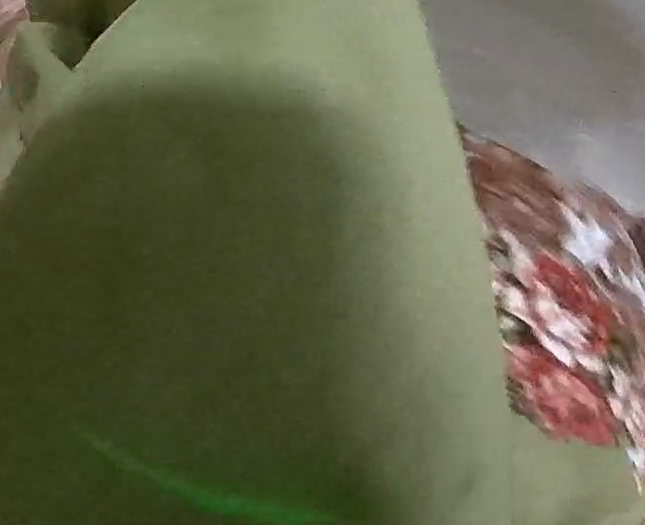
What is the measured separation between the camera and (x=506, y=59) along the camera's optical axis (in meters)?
0.770

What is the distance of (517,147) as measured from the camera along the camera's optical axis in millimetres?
855

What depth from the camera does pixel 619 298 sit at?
815mm

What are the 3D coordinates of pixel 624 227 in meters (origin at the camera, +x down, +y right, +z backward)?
(-0.066, 0.479, -0.897)

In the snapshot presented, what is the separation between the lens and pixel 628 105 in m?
0.822

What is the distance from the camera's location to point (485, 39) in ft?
2.462

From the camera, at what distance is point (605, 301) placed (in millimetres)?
793

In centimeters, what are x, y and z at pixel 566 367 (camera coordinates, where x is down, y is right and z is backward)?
(11.8, 28.3, -66.4)

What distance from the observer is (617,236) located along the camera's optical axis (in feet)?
2.889

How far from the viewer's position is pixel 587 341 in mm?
724

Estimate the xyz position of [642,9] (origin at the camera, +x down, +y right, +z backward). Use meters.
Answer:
(-0.369, 0.432, -0.722)

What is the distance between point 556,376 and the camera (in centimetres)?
64.1
